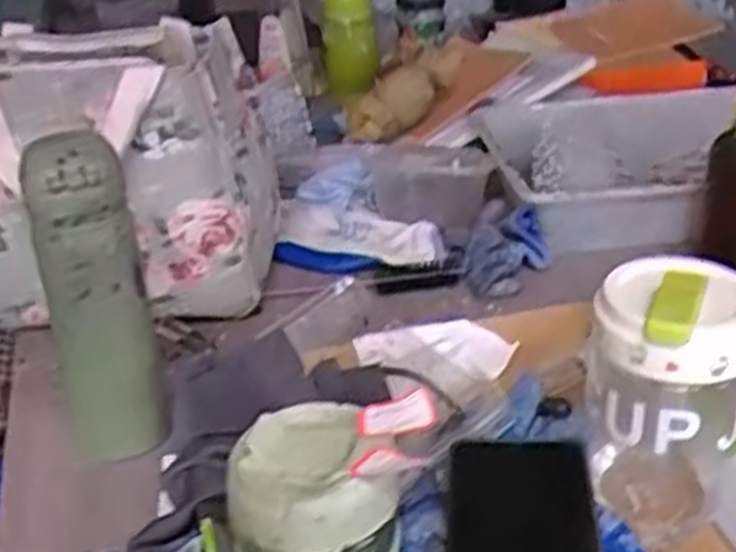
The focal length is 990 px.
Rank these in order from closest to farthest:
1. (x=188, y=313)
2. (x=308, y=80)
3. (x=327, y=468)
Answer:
1. (x=327, y=468)
2. (x=188, y=313)
3. (x=308, y=80)

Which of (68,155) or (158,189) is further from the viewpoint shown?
(158,189)

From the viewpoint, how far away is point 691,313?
0.475 meters

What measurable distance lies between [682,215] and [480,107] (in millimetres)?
259

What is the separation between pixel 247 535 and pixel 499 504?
13.7 cm

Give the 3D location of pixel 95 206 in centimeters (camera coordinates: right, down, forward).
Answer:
(-16.1, -4.1, 58.7)

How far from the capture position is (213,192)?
2.436ft

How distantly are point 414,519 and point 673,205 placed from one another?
0.463 meters

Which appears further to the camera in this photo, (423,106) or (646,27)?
(646,27)

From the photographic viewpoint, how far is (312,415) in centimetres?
48.1

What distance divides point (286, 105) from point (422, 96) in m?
0.141

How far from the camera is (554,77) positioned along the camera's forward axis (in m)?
1.018

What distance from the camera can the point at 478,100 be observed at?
3.422 feet

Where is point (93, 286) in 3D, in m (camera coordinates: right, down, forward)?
(-0.167, 0.006, 0.603)

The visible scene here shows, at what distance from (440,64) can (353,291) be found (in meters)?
0.425

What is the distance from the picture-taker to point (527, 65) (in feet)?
3.485

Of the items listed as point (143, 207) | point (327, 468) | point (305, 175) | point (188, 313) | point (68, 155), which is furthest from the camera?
point (305, 175)

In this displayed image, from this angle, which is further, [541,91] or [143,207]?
[541,91]

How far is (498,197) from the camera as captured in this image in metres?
0.941

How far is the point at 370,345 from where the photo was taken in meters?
0.659

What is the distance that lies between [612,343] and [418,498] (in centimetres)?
14.0

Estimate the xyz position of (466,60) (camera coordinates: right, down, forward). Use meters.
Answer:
(0.105, -0.228, 1.044)

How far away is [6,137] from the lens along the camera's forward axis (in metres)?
0.734
